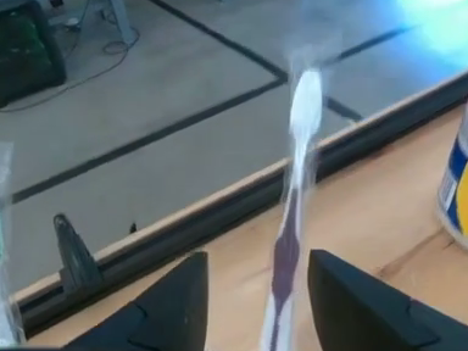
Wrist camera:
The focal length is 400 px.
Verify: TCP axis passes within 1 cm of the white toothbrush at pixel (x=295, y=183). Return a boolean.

false

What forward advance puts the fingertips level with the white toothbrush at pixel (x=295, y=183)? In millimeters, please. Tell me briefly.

The approach-axis offset between the TCP and the white toothbrush at pixel (x=295, y=183) is 72 mm.

